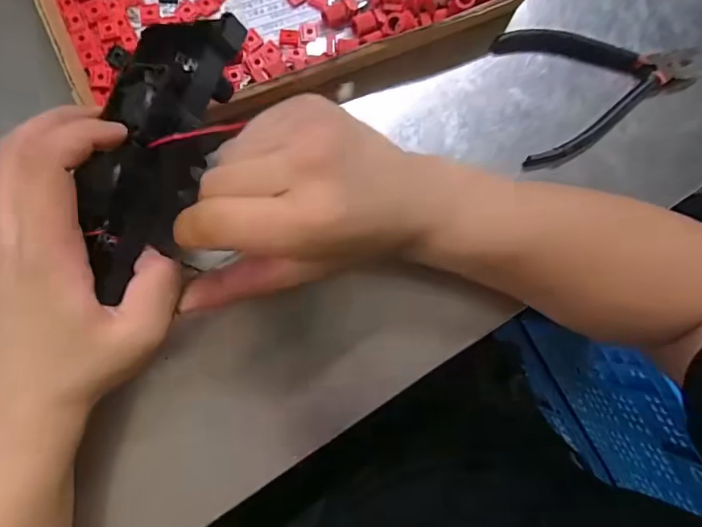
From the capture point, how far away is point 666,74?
1.237ft

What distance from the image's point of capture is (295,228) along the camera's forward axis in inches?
8.09

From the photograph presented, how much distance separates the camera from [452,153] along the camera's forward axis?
362 mm

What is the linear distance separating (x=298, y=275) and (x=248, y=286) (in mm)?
26

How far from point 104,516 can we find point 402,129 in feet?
1.095

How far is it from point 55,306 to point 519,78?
1.100 ft

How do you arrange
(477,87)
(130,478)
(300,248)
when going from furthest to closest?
(477,87) → (130,478) → (300,248)

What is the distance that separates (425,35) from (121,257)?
240 mm

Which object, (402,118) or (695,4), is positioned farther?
(695,4)

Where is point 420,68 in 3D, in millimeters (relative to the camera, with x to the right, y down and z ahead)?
(49, -139, 359)

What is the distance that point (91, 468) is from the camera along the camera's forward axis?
1.051 ft

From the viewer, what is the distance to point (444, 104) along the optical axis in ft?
1.190

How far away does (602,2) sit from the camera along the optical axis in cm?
38.9

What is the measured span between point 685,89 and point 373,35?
0.235 metres

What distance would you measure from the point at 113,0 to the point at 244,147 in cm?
19.3

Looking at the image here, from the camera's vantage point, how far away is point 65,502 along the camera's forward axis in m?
0.256

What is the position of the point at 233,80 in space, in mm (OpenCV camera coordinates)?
(-80, -124, 328)

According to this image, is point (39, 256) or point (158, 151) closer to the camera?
point (39, 256)

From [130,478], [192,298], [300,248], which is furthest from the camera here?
[130,478]

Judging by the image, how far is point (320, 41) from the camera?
13.22 inches

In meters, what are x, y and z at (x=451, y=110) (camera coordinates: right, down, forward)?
(0.071, -0.110, 0.364)

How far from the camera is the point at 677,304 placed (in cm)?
30.3

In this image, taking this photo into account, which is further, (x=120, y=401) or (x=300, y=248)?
(x=120, y=401)
